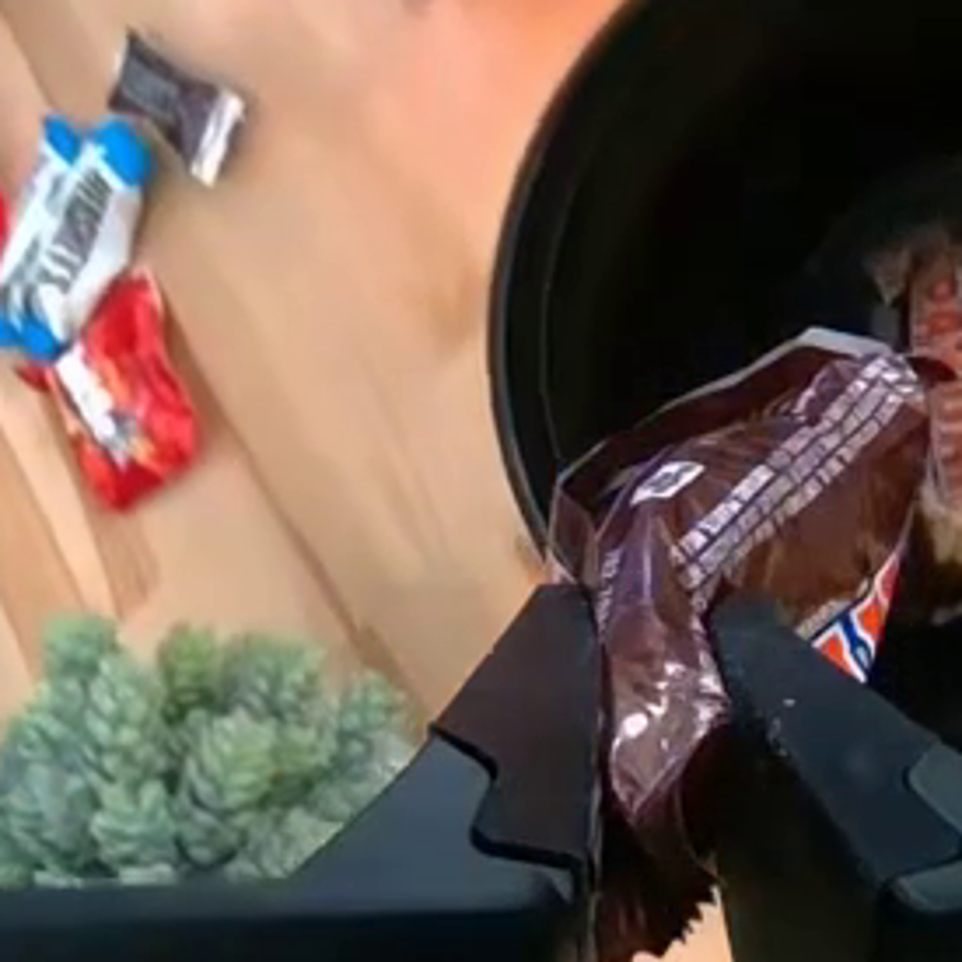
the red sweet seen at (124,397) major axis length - 7.4 centimetres
